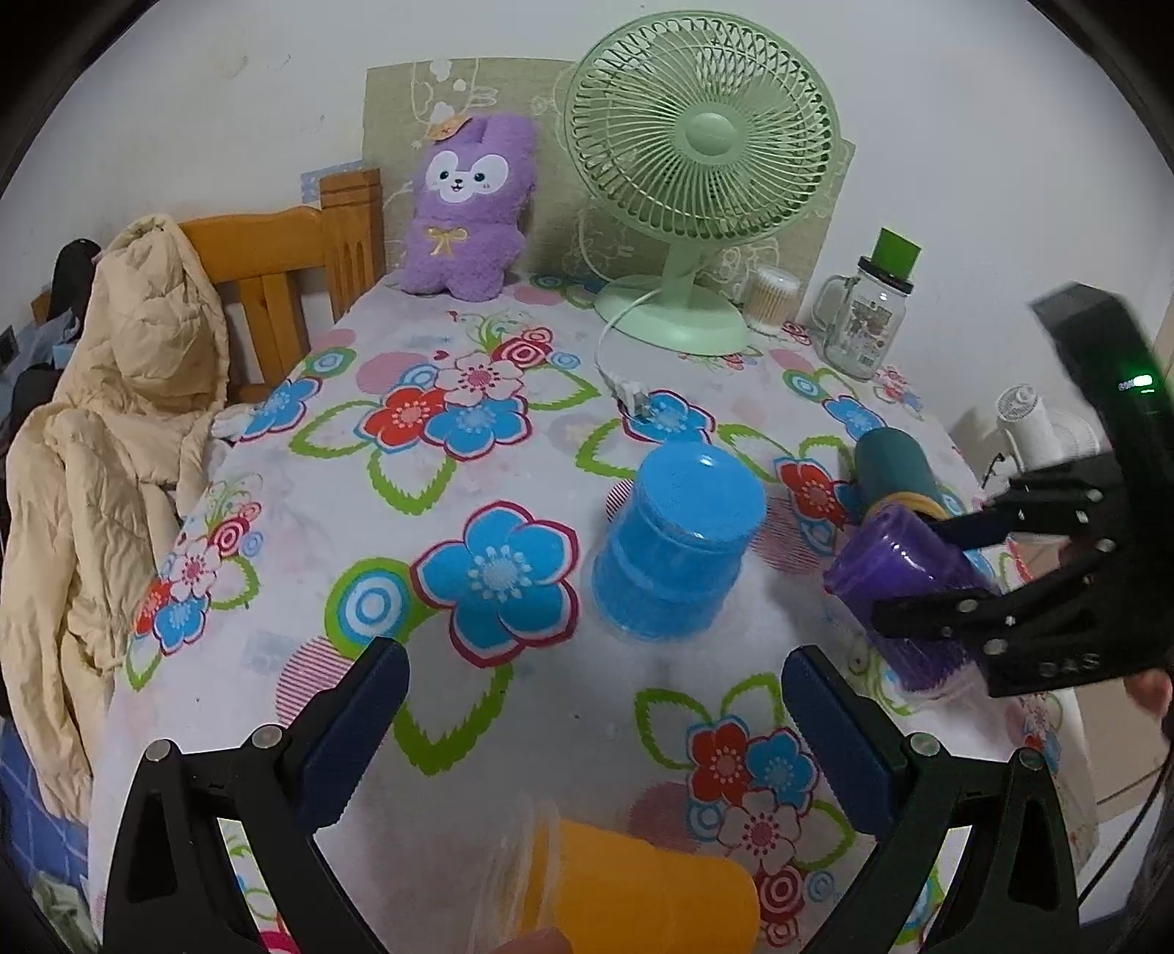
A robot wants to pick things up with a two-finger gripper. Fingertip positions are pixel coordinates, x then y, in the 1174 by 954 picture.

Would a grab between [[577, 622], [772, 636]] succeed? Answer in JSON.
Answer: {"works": false, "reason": "misses"}

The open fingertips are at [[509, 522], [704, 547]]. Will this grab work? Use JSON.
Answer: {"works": false, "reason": "finger_hits_object"}

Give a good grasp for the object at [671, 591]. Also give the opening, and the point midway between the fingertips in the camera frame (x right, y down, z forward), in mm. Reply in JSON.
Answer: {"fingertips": [[599, 502], [761, 578]], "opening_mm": 77, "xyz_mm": [38, 12, 188]}

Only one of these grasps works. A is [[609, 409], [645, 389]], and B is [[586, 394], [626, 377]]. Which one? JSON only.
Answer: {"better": "A", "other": "slips"}

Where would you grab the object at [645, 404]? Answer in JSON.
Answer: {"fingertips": [[613, 409], [649, 392]]}

